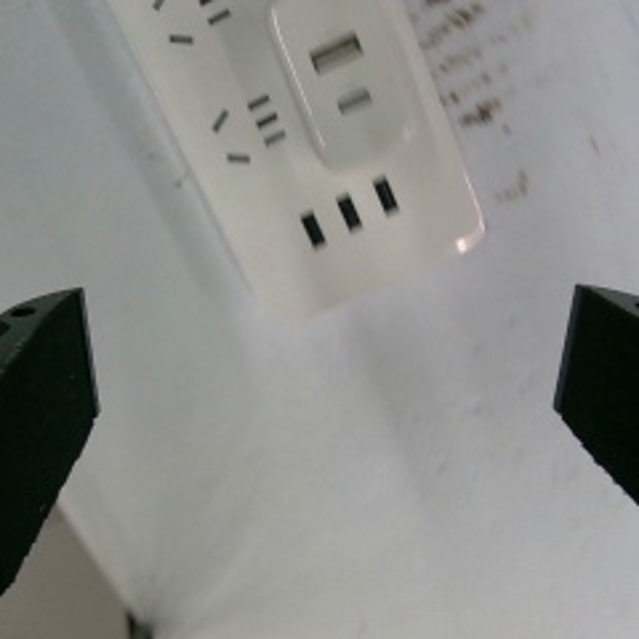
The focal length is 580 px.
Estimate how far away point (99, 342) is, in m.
0.250
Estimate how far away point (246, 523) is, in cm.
27.5
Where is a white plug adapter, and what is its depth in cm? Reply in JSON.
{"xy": [291, 81], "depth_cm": 19.3}
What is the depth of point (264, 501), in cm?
27.2
